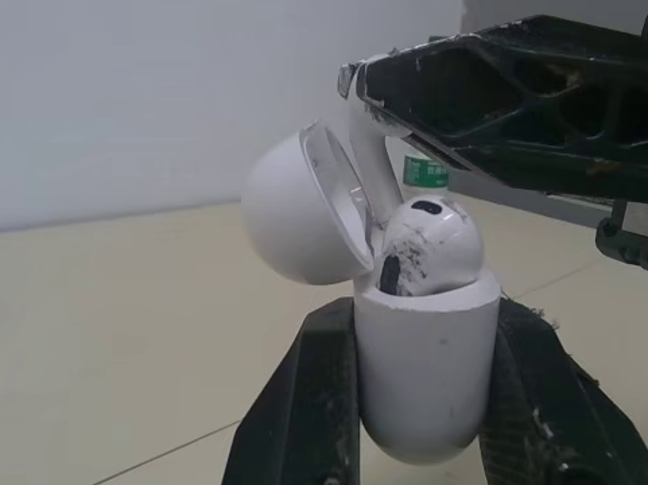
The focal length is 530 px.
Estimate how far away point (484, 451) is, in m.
0.08
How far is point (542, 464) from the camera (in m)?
0.06
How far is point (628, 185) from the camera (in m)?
0.08
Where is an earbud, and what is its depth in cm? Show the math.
Position in the image: (431, 241)
Edges: (383, 245), (482, 245)
Size in pixels = 482 - 383 = 99 px
True size: about 1.3 cm
Distance = focal length * true size / size in pixels = 530 * 1.3 / 99 = 7.0 cm
